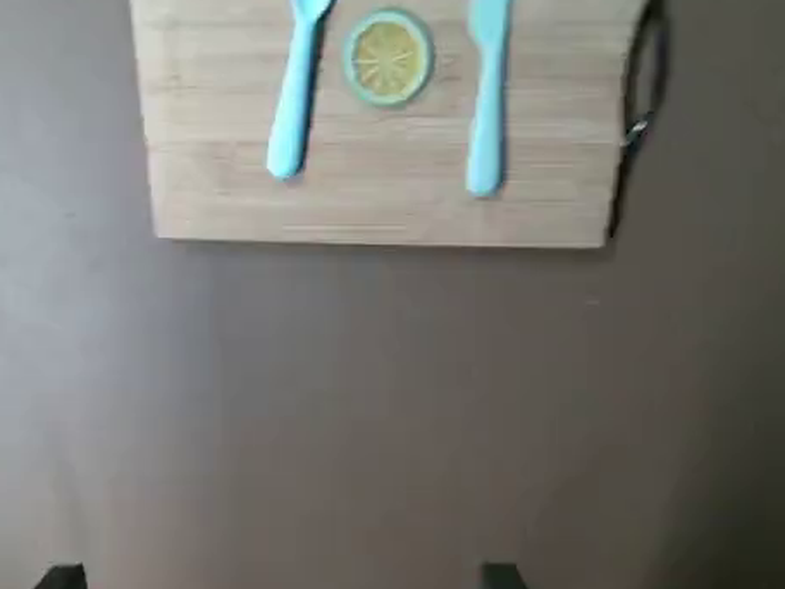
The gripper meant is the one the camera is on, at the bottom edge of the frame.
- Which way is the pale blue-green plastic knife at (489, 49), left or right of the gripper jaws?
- Right.
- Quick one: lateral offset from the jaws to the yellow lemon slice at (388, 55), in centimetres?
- Right by 4.9 cm.
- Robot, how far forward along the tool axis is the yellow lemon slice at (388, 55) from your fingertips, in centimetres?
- 31.5 cm.
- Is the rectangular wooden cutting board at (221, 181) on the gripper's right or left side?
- Left.
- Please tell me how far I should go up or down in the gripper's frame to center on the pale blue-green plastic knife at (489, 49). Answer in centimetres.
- Up by 21.0 cm.
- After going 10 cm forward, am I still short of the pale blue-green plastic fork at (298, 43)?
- Yes.
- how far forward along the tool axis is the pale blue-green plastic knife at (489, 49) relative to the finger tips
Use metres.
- 0.308 m.
